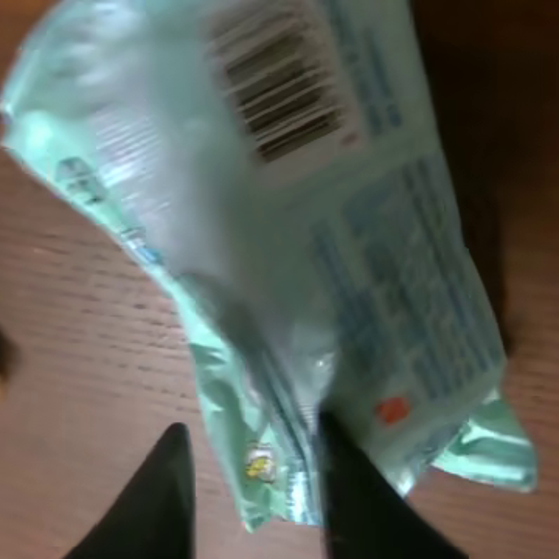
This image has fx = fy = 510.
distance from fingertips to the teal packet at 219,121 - 6.2 centimetres.
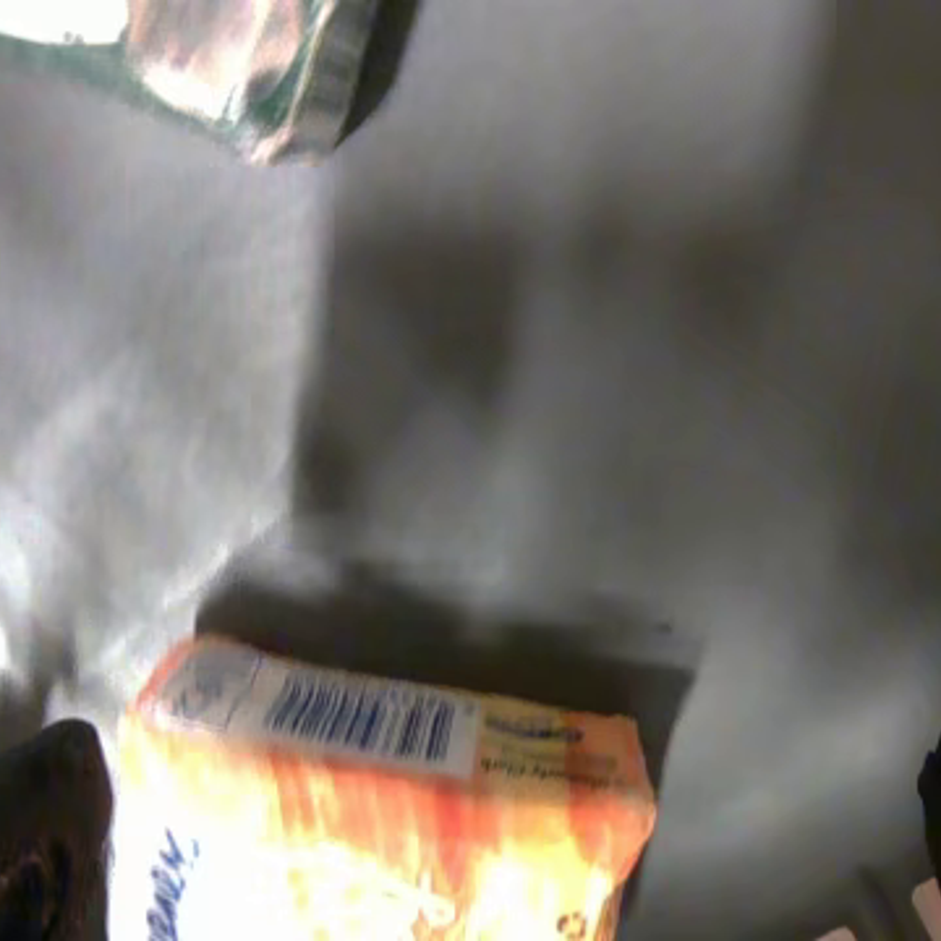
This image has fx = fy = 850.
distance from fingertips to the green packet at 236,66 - 8.0 centimetres.
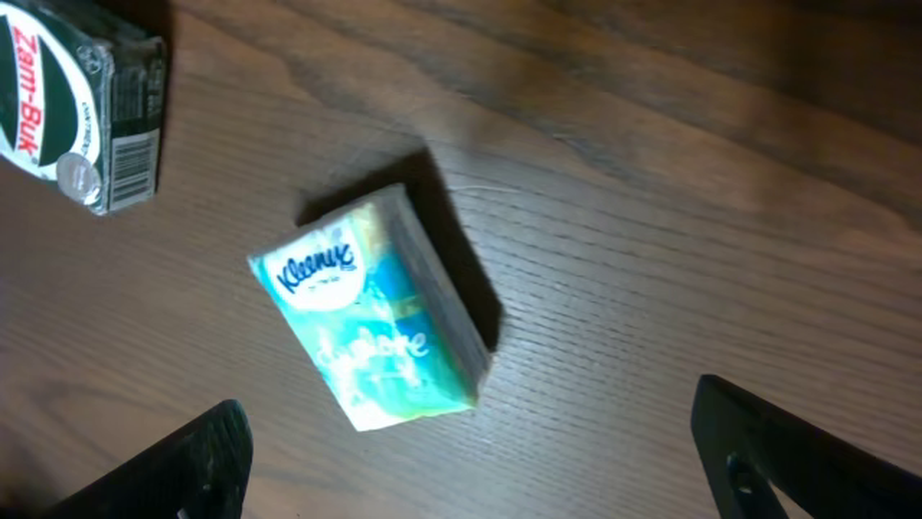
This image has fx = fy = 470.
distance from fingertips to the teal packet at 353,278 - 5.8 centimetres.
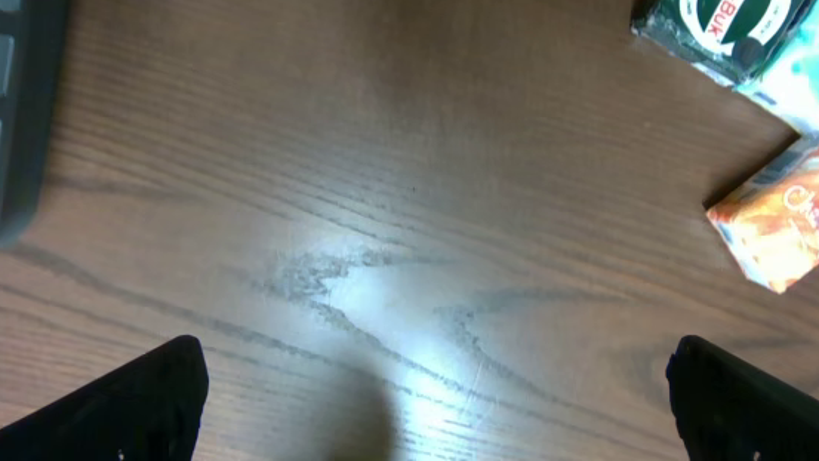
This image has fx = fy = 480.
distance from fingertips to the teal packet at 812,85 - 24.8 centimetres.
